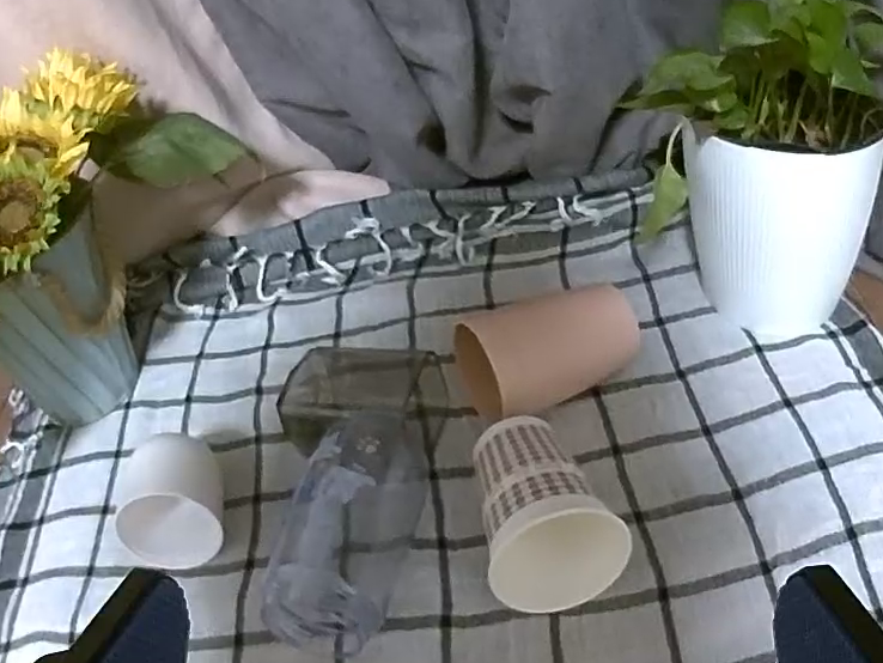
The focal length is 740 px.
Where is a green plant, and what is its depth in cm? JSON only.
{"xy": [786, 201], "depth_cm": 41.3}
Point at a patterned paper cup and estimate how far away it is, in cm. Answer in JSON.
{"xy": [546, 528], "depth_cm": 33.8}
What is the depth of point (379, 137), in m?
0.584
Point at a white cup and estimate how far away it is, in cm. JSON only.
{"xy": [170, 518], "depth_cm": 40.2}
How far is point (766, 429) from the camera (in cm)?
43.9
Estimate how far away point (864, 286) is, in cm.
52.9
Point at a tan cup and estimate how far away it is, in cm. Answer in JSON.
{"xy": [546, 347], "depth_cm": 44.4}
